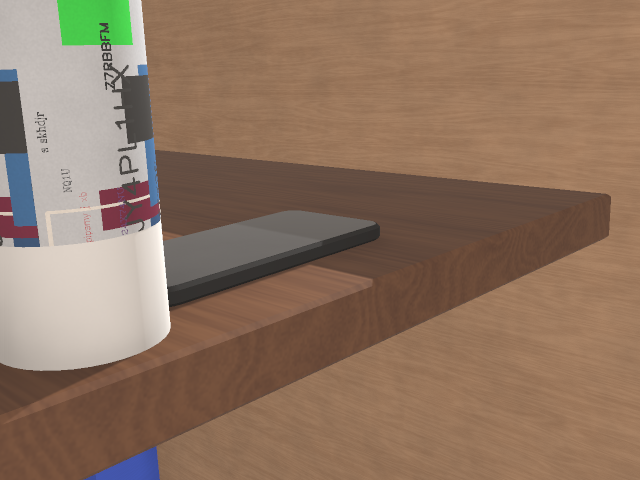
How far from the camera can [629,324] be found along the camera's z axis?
2.432ft

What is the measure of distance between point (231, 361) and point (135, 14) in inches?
4.71

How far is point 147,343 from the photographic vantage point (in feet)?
0.795

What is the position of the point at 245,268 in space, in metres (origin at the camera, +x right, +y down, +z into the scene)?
(-0.032, 0.012, 0.309)

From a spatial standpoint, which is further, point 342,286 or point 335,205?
point 335,205

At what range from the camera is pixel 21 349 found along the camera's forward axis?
0.228m

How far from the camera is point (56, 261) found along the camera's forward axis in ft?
0.723

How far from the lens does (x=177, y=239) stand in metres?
0.359

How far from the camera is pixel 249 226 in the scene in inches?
15.04

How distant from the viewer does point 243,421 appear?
1.250m

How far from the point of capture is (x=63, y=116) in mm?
212

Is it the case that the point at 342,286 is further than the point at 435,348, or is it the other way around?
the point at 435,348

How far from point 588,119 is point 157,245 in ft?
1.949

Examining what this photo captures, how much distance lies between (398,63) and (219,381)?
688mm

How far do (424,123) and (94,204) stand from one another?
0.687 m

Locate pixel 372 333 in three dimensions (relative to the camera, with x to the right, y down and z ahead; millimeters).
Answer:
(22, 40, 312)

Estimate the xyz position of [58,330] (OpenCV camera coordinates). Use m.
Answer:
(-0.081, 0.028, 0.225)

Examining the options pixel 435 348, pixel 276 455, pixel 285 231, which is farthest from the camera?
pixel 276 455

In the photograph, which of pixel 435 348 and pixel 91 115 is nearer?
pixel 91 115

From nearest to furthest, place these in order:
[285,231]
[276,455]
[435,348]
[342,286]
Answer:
[342,286] < [285,231] < [435,348] < [276,455]

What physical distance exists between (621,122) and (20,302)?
0.631 metres

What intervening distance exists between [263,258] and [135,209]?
95 millimetres

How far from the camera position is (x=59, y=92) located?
0.210m
